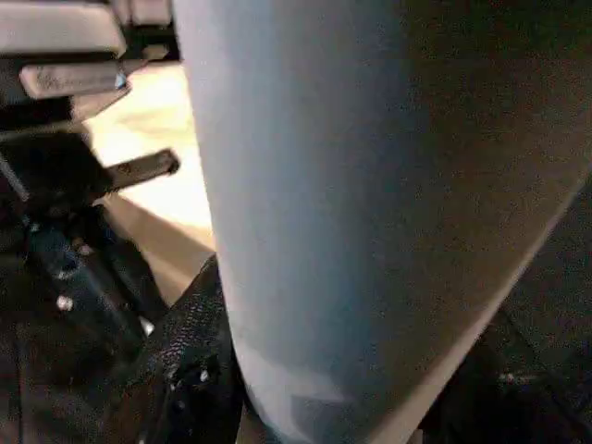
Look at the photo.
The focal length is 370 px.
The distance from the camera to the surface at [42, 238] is seven inches.
